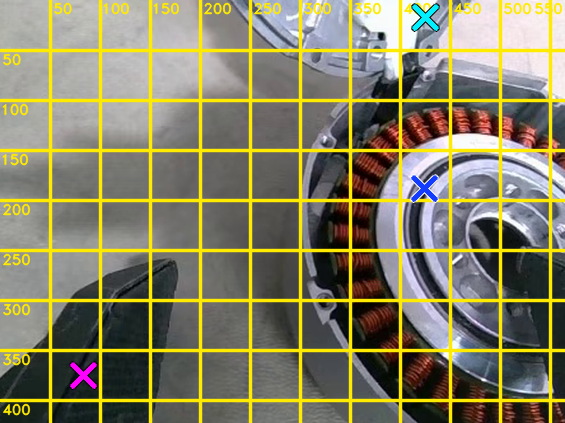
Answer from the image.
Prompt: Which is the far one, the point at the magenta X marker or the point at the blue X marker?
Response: point at the blue X marker

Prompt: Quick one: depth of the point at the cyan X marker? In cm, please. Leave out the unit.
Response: 11.1

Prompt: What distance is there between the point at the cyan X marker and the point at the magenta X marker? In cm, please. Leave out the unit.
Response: 9.8

